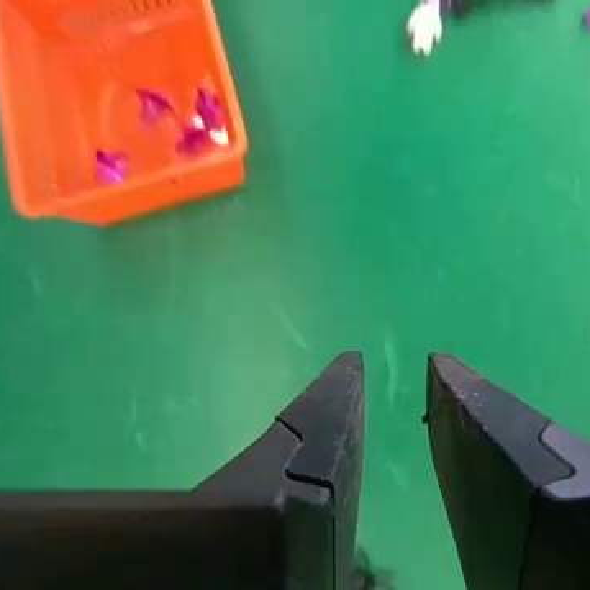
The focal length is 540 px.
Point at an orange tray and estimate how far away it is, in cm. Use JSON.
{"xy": [84, 51], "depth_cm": 32.7}
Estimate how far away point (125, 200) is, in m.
0.266
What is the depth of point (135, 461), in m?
0.274
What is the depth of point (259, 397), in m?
0.279
